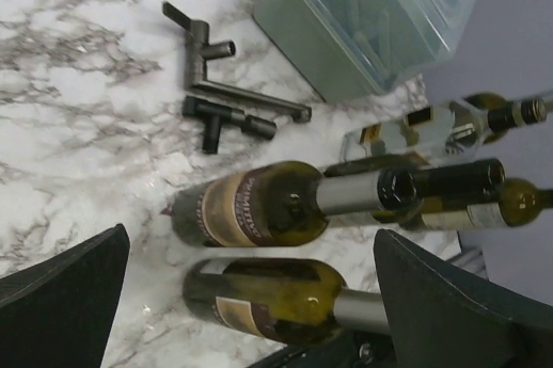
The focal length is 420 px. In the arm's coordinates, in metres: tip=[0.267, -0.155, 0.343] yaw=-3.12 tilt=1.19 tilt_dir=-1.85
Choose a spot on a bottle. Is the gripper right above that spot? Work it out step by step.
Bottle: at (285, 301)
Going straight down, the gripper lands at: (60, 259)
Error right in the picture ≈ 0.133 m
Error up in the picture ≈ -0.035 m
Picture right, in the arm's axes = (cos(yaw), sin(yaw)) = (cos(-3.12), sin(-3.12)) = (-1.000, -0.022)
Picture up, in the arm's axes = (-sin(yaw), cos(yaw)) = (0.022, -1.000)
Move = error right × picture right + error up × picture up = 0.133 × (-1.000, -0.022) + (-0.035) × (0.022, -1.000) = (-0.134, 0.032) m
Goal = tip + move = (0.267, -0.155) + (-0.134, 0.032) = (0.133, -0.123) m
Length of the move = √((-0.134)² + 0.032²) = 0.138 m
Lined up (within 0.02 m)? 0.138 ≥ 0.02, so no
